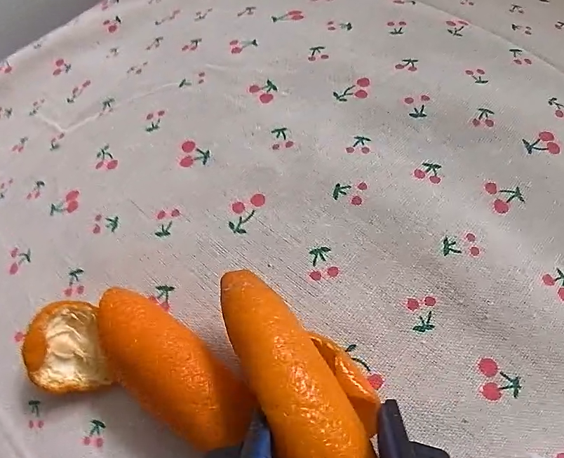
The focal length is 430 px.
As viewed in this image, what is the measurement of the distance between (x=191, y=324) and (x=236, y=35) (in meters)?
0.160

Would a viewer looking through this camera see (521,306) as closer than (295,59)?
Yes

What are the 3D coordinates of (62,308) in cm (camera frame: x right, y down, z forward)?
(-8.2, 2.6, 14.4)

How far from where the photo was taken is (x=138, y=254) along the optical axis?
16.7 cm

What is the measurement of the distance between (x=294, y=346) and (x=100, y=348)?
79mm

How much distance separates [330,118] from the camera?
0.183m

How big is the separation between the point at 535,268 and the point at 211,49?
0.191 m

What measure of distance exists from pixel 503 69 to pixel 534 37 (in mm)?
43

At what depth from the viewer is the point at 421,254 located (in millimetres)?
147

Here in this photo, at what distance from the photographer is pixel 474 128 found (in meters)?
0.169

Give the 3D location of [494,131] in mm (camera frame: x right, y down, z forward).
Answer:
(89, -45, 167)

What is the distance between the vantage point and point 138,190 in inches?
7.20

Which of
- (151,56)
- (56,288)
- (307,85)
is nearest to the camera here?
(56,288)

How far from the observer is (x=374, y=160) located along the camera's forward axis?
169 mm

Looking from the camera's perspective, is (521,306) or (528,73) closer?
(521,306)

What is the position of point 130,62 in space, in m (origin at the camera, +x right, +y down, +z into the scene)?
(-0.090, -0.101, 0.233)

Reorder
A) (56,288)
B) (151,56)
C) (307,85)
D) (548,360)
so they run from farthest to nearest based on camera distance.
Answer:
(151,56)
(307,85)
(56,288)
(548,360)

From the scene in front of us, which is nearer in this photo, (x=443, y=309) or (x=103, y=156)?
(x=443, y=309)

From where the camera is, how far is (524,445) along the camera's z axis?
0.110 m

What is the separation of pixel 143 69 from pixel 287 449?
21.1 cm

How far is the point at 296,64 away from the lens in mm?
203

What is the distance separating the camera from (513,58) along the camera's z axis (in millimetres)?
188

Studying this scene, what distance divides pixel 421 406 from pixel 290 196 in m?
0.090
